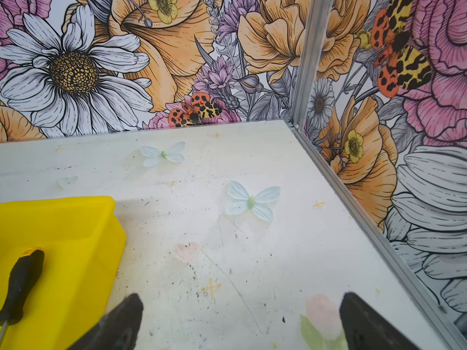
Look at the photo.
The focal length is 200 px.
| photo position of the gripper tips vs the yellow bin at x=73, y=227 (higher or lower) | lower |
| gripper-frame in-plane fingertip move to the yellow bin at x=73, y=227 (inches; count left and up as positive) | (+9, -3) |
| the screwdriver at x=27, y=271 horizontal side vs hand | left |
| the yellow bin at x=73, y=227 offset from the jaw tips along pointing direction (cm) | 17 |
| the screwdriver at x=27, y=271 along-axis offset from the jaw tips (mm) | 120 |
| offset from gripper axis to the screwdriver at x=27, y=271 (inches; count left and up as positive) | (+10, -4) |
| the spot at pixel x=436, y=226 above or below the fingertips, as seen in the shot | above |
